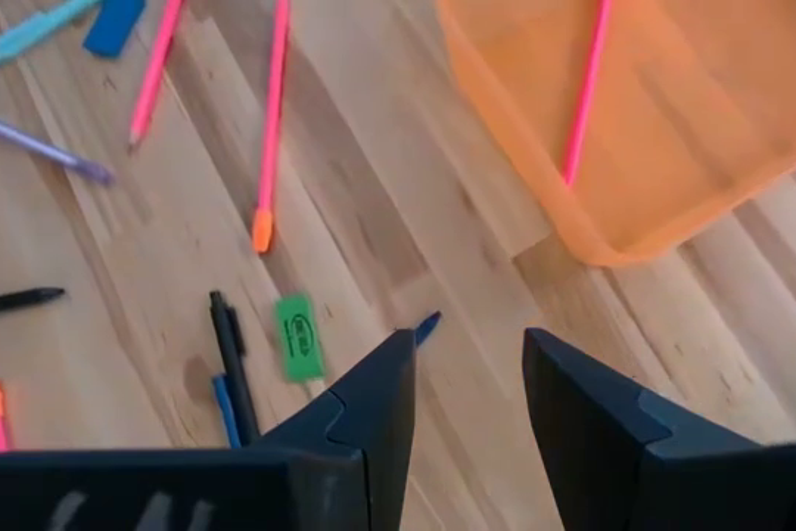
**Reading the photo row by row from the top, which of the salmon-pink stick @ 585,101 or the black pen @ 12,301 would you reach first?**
the salmon-pink stick

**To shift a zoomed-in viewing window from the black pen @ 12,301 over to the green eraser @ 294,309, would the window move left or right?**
right

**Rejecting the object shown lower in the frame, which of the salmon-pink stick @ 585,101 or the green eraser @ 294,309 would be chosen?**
the salmon-pink stick

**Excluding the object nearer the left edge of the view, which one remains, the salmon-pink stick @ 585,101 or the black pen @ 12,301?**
the salmon-pink stick

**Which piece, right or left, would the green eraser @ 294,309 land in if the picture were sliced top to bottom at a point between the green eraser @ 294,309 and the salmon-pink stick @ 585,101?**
left

